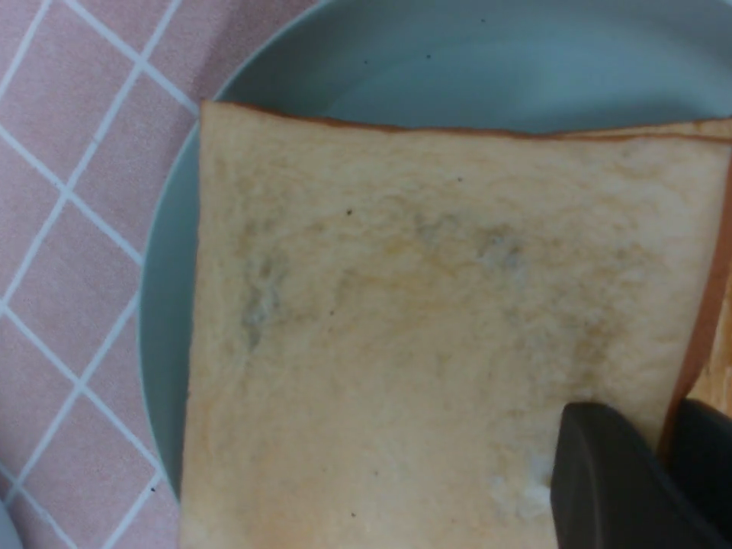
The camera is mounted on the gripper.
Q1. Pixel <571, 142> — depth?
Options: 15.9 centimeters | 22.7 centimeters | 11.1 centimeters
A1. 11.1 centimeters

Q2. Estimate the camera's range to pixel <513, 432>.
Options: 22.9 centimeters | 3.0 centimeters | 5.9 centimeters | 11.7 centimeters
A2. 11.7 centimeters

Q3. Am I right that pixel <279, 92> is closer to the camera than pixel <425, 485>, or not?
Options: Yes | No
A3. No

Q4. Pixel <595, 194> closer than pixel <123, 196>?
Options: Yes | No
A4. Yes

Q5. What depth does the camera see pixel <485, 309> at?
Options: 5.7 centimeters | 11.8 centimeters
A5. 11.8 centimeters

